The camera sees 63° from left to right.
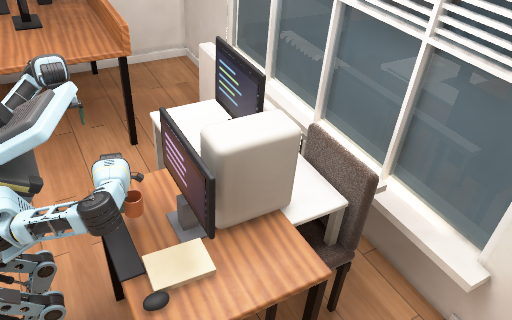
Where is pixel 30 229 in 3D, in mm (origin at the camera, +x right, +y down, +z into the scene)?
(-619, 191, 1154)

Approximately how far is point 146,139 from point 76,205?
2281 millimetres

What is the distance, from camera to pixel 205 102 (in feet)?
7.924

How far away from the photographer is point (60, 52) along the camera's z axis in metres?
2.731

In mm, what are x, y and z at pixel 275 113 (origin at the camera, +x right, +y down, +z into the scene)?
(74, -177, 1596)

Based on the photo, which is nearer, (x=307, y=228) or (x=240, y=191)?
(x=240, y=191)

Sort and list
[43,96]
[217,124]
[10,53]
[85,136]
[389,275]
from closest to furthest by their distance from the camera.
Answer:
[43,96] < [217,124] < [389,275] < [10,53] < [85,136]

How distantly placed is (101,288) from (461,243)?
1873mm

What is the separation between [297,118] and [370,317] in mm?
1147

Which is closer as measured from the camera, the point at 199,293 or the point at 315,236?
the point at 199,293

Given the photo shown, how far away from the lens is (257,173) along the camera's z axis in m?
1.538

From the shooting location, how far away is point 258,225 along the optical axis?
167.0 centimetres

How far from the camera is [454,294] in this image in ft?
7.058

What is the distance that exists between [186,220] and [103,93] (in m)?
2.727

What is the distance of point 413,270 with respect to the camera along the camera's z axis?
237.3 cm

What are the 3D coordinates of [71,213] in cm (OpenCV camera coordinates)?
(-48.9, 14.2, 111.4)

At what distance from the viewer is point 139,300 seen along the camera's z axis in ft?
4.494

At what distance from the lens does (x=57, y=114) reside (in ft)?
4.068

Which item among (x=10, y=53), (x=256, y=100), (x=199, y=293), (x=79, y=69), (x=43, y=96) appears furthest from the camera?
(x=79, y=69)

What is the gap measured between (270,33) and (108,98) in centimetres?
168.4

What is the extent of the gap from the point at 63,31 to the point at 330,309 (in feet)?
8.482

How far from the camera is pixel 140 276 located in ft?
4.735

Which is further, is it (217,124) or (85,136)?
(85,136)
